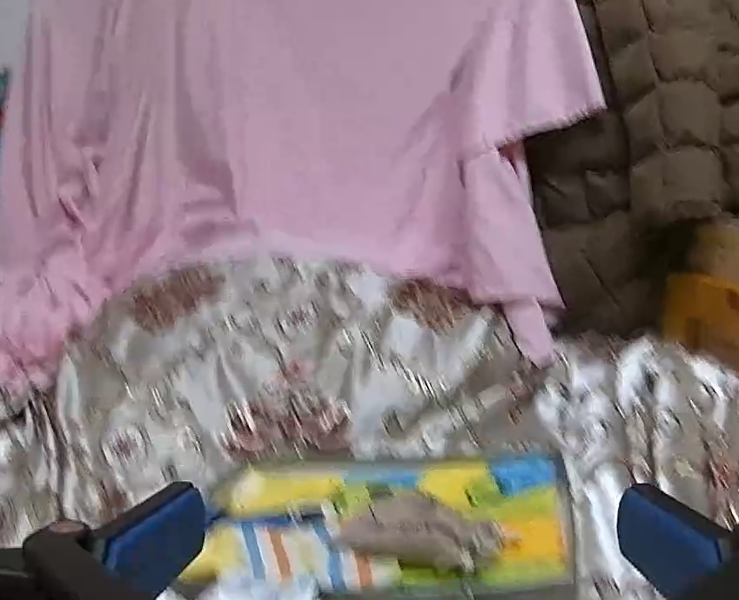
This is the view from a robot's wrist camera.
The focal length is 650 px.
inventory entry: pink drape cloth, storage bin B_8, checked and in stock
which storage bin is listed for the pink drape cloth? it's listed under storage bin B_8.
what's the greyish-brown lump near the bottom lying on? a brightly coloured rectangular thing
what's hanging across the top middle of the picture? a pink cloth
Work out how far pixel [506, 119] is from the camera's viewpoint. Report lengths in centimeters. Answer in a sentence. The camera depth at pixel [506, 119] is 91.0 centimetres.
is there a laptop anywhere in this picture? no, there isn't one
